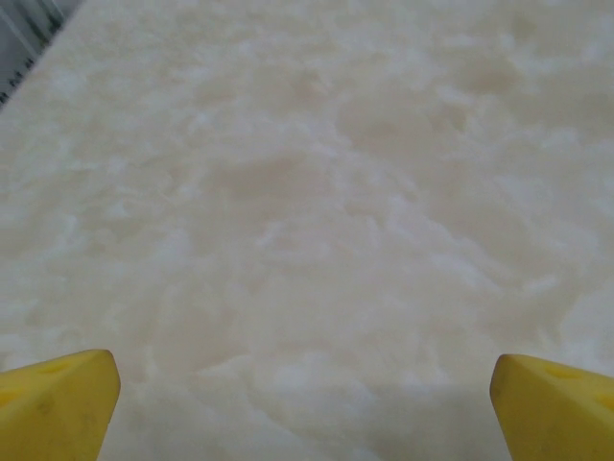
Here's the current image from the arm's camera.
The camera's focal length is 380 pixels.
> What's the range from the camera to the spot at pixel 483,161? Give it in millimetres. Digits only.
188
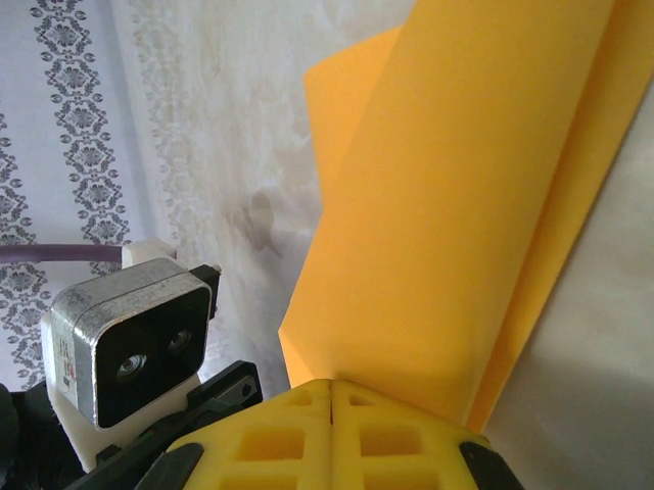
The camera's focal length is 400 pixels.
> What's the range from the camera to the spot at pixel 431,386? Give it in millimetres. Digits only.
73
